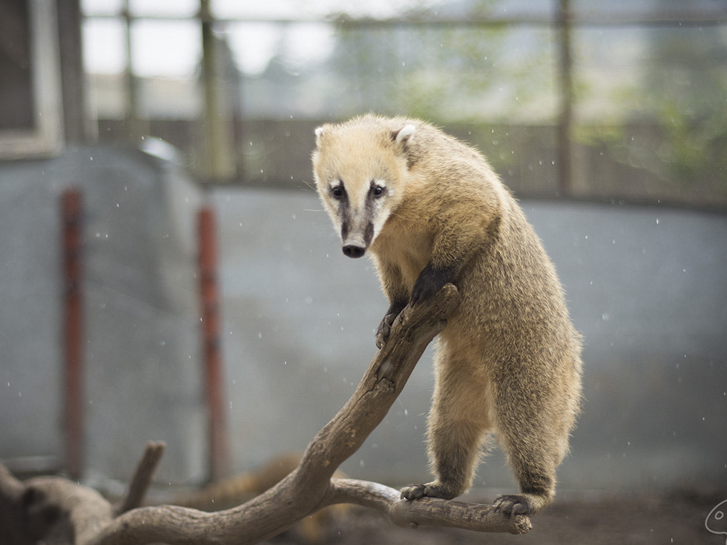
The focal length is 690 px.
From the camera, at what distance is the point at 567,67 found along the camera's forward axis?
483 centimetres

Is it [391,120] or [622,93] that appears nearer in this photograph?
[391,120]

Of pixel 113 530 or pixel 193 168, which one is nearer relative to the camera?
pixel 113 530

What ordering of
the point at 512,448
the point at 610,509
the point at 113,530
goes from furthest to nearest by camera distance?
the point at 610,509 → the point at 113,530 → the point at 512,448

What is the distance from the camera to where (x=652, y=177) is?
4844 millimetres

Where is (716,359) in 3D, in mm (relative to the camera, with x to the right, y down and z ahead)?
(2382, 586, 4616)

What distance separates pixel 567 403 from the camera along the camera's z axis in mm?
2469

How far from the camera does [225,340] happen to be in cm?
511

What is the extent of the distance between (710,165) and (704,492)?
2264mm

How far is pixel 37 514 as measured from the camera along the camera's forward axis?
11.8 feet

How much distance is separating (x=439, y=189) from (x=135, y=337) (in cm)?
364

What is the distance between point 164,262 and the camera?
520cm

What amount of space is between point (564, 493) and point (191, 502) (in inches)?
102

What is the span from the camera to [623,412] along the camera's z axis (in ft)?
15.3

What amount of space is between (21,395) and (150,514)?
3.01m

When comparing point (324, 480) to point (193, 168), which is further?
point (193, 168)

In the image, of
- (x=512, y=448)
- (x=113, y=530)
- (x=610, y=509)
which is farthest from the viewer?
(x=610, y=509)

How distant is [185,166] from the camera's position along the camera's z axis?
17.3 feet

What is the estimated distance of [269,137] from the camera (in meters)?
5.15

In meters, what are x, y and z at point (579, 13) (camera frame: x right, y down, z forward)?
(1.50, -1.80, 4.80)

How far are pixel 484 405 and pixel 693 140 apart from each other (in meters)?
3.33

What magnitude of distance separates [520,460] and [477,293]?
58 cm

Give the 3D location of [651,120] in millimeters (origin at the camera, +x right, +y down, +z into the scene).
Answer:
(2043, -1078, 4872)
